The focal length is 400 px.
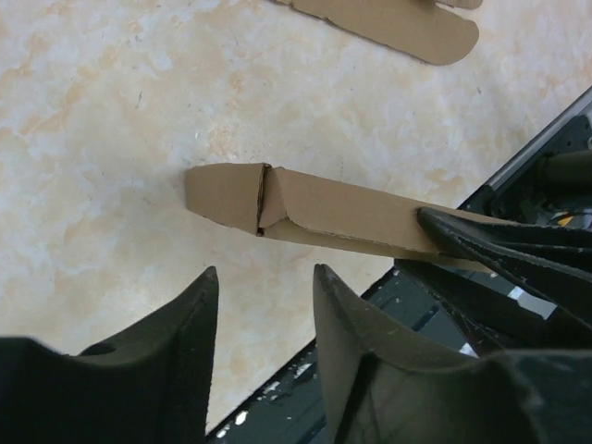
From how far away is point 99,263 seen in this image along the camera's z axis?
0.841ft

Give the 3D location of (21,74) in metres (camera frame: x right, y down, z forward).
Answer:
(-0.168, -0.090, 0.231)

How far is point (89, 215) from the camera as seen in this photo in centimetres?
25.2

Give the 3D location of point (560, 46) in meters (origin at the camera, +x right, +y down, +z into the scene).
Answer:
(0.306, -0.204, 0.482)

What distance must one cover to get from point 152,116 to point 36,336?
16.2 cm

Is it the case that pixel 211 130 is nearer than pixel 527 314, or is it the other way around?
pixel 527 314

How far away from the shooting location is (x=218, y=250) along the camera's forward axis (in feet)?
0.969

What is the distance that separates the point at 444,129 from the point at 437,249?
24.2 cm

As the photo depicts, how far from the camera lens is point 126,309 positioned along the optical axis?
0.871 ft

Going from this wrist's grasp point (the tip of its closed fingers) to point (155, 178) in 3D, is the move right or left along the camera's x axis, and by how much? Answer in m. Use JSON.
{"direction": "left", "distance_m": 0.087}

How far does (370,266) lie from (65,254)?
245 mm

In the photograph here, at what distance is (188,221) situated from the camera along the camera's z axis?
0.284 metres

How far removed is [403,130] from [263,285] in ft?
0.633

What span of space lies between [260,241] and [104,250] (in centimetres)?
11.3

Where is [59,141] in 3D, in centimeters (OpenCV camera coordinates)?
(-15.0, -5.1, 24.3)

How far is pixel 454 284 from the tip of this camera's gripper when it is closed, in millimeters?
99

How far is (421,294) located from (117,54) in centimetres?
32.7

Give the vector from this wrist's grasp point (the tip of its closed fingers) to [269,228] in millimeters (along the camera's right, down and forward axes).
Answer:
(-1, -17, 19)

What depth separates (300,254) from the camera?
0.329 meters

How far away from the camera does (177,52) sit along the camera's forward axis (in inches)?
10.83

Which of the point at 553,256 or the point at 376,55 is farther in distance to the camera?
the point at 376,55

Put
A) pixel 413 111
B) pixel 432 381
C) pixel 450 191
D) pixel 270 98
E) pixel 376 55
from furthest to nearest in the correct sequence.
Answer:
1. pixel 450 191
2. pixel 413 111
3. pixel 376 55
4. pixel 270 98
5. pixel 432 381

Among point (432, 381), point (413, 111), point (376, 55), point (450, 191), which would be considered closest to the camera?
point (432, 381)

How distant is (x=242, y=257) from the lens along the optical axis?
0.305m

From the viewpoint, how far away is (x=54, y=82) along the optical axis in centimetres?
23.9

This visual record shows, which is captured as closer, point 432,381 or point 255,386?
point 432,381

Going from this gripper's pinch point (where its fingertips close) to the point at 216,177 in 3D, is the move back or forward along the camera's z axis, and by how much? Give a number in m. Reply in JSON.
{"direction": "forward", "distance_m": 0.066}
